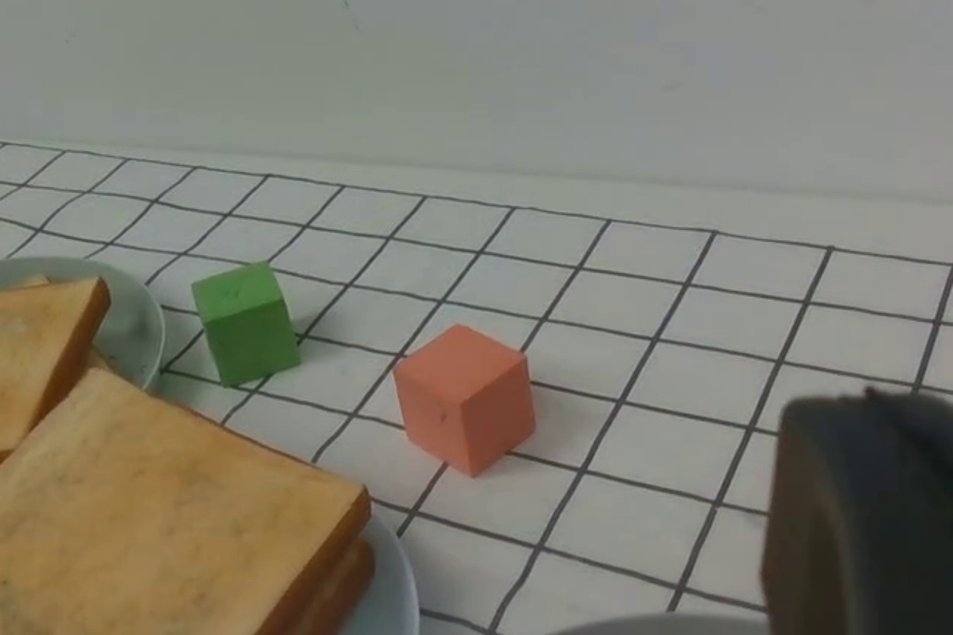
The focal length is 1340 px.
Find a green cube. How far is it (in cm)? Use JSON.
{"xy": [239, 298], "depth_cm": 55.2}
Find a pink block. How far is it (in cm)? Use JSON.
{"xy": [463, 390], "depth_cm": 47.6}
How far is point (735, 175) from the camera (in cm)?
61.7
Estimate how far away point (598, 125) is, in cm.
63.6
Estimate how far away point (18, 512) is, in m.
0.435
